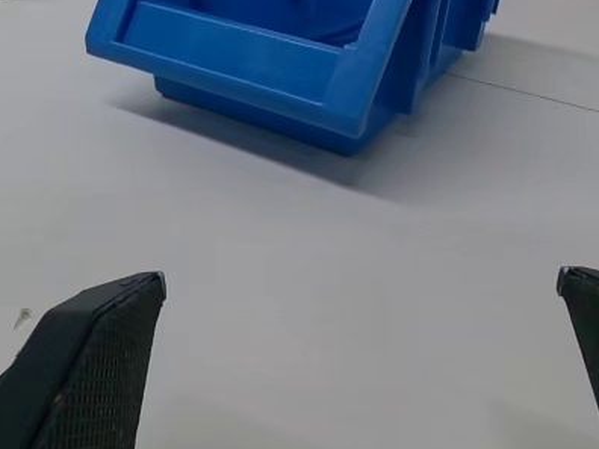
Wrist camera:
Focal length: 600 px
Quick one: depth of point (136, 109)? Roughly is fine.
262 mm.
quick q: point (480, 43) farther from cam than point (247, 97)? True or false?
True.
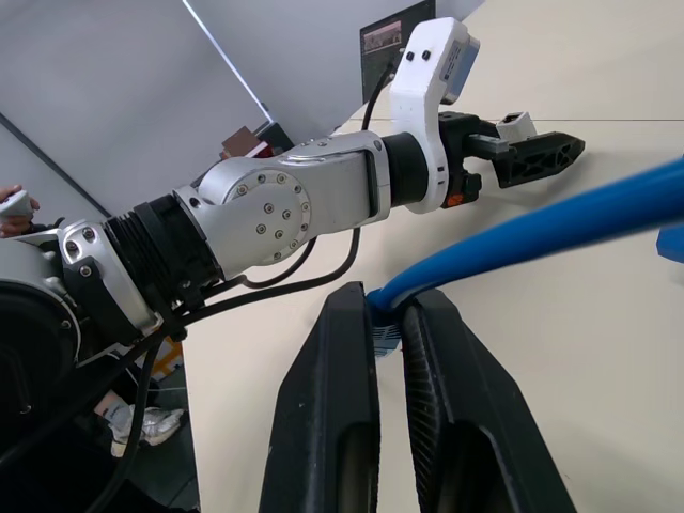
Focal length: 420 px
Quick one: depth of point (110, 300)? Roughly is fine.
195 mm.
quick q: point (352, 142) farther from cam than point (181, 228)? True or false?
True.
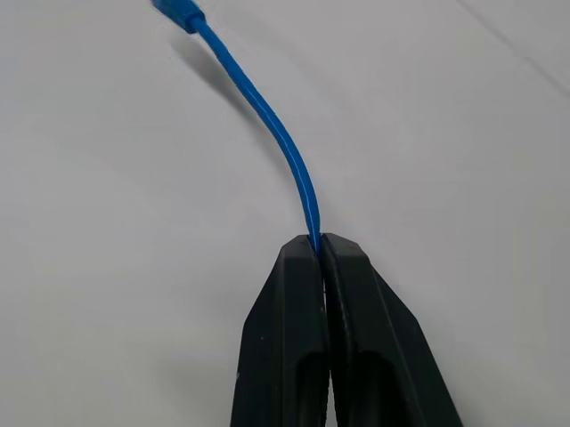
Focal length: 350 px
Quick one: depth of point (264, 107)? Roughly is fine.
115 mm.
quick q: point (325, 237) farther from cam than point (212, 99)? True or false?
False.
